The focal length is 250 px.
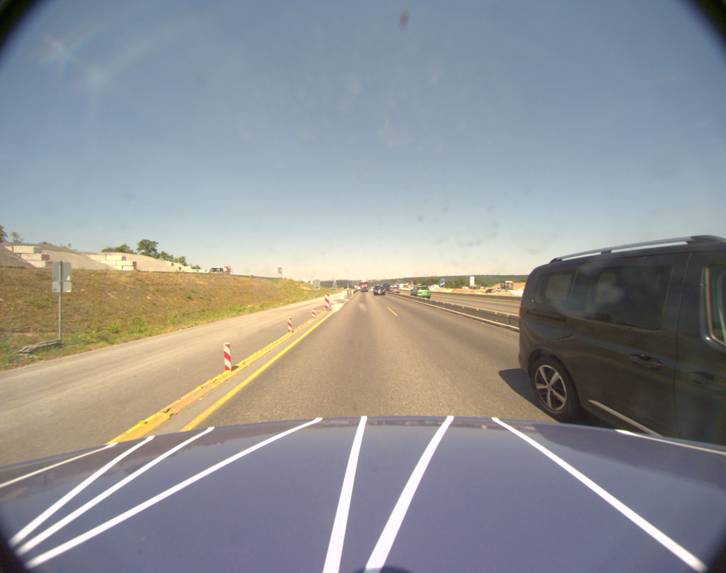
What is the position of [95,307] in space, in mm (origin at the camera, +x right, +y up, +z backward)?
(-12591, -828, -11915)

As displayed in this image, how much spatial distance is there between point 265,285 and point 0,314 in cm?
2878

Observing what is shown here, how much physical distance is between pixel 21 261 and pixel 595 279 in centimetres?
3768

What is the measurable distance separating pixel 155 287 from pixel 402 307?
679 inches

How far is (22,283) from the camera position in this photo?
423 inches

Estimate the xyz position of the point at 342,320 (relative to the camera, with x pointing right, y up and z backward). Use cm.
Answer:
(-108, -157, -1278)

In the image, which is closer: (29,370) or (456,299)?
(29,370)

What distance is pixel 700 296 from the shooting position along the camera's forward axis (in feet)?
7.97

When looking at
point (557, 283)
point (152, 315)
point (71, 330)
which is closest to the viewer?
point (557, 283)

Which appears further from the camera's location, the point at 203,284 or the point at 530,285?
the point at 203,284

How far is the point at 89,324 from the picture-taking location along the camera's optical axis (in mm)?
10743

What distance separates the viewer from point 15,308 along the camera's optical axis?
9.40 meters

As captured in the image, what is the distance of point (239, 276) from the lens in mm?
33008

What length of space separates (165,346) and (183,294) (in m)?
12.8

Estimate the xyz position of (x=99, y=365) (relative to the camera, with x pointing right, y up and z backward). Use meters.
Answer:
(-6.41, -1.84, -6.17)

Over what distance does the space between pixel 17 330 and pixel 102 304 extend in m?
3.95

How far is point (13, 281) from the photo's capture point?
1055 centimetres

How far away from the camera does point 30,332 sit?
29.3ft

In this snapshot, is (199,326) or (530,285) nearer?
(530,285)

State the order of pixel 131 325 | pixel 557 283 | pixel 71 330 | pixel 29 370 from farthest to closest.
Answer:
pixel 131 325 → pixel 71 330 → pixel 29 370 → pixel 557 283

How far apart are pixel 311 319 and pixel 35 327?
982 cm

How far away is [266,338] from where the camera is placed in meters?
8.72

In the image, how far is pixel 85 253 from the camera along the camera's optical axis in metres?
31.8
